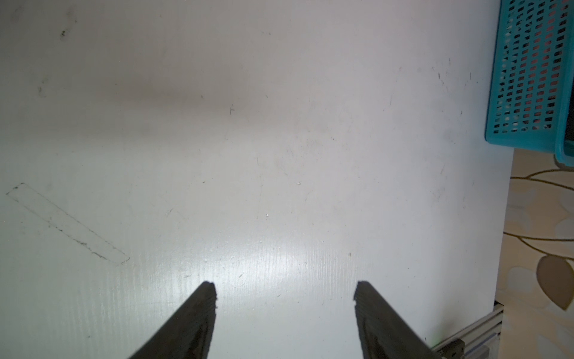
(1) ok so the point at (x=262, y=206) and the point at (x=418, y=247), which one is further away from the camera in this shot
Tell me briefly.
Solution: The point at (x=418, y=247), it's more distant.
